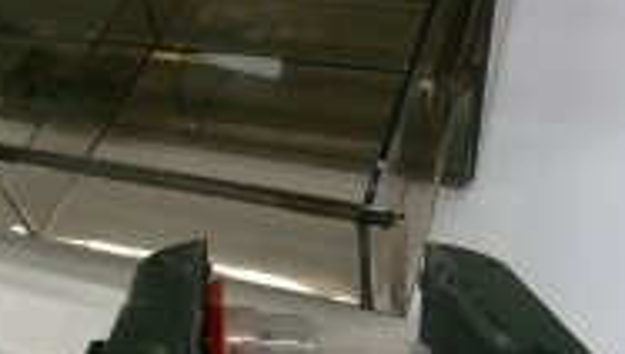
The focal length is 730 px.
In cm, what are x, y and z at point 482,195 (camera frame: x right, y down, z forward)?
(4.4, 0.5, 19.5)

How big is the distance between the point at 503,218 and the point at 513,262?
14mm

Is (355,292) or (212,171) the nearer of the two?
(355,292)

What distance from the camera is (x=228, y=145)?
0.211 metres

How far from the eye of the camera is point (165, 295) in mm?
82

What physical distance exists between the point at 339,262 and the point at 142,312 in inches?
1.88

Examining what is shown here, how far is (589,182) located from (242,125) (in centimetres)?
9.5

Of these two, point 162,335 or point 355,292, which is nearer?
point 162,335

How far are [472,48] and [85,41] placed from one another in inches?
4.03

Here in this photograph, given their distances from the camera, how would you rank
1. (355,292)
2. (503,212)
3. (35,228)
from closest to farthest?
(355,292) < (35,228) < (503,212)

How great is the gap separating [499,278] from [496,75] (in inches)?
5.81

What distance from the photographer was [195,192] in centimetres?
11.6

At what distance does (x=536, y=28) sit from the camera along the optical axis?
0.243 metres

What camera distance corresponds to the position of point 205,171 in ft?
0.676

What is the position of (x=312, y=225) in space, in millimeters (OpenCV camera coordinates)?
(0, 8, 113)

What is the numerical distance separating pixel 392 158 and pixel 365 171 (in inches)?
3.25

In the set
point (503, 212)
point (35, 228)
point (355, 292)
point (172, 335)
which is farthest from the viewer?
point (503, 212)

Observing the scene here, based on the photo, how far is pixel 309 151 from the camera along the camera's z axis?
0.681 feet

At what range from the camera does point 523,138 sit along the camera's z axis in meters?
0.209

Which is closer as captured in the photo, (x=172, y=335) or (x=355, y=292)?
(x=172, y=335)

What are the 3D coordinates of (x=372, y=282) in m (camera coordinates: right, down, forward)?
(0.010, 0.018, 0.122)

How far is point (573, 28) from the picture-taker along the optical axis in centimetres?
24.2

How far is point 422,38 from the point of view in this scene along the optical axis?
0.443 feet
